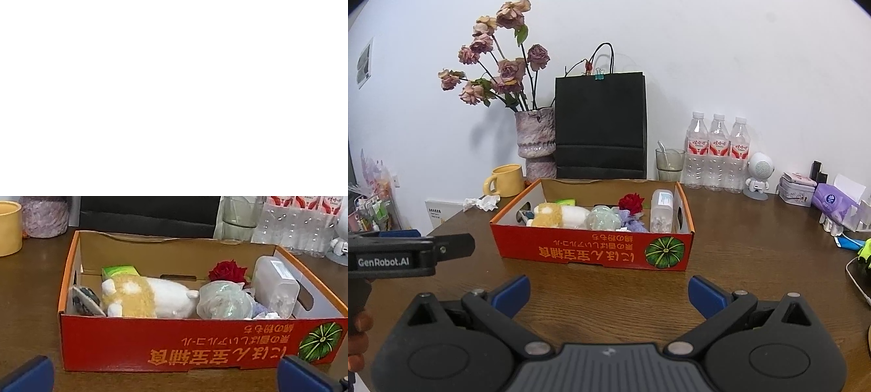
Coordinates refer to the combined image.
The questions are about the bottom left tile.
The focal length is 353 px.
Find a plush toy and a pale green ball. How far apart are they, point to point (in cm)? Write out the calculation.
Plush toy: at (149, 299), depth ≈ 40.0 cm
Pale green ball: at (225, 306), depth ≈ 38.7 cm
Difference in the image plane ≈ 8.4 cm
Depth difference = 40.0 − 38.7 = 1.3 cm
Straight-line distance = √(difference in the image plane² + depth difference²) = √(8.4² + 1.3²) = 8.5 cm
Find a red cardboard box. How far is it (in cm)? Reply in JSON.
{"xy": [206, 348], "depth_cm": 34.8}
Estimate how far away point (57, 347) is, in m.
0.372
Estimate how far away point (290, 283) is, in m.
0.459
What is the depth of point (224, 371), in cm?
37.2
